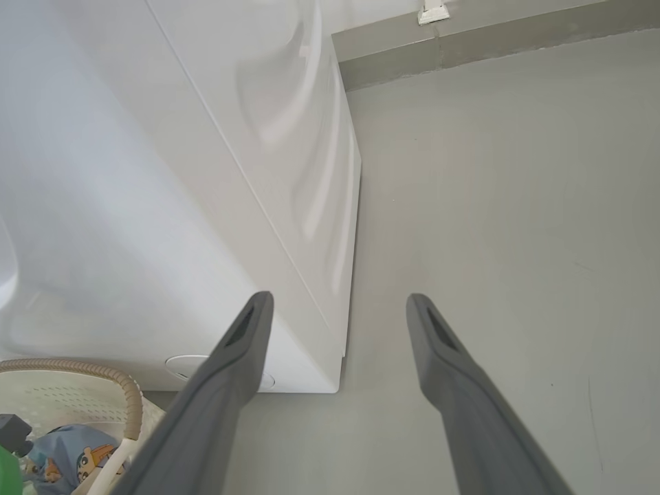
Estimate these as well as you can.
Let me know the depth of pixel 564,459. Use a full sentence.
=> From the viewpoint of this photo, pixel 564,459 is 26.0 centimeters away.
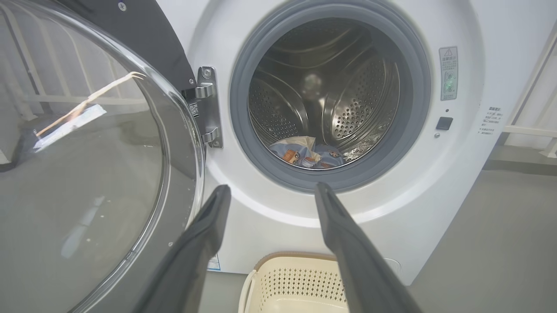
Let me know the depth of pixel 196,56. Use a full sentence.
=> From the viewpoint of this photo, pixel 196,56 is 30.4 centimeters away.
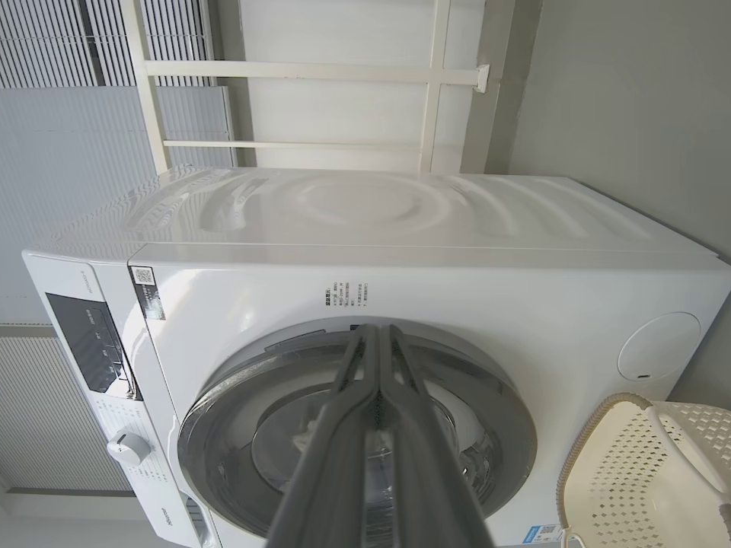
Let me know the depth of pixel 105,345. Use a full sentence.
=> From the viewpoint of this photo, pixel 105,345 is 43.0 centimeters away.
